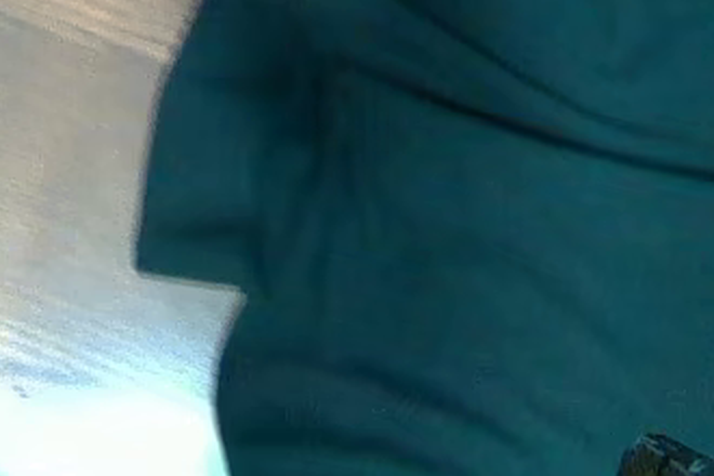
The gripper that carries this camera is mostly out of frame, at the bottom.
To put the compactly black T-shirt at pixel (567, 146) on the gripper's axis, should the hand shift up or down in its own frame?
down

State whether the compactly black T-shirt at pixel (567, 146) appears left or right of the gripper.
right

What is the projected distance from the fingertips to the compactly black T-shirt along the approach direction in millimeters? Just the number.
327

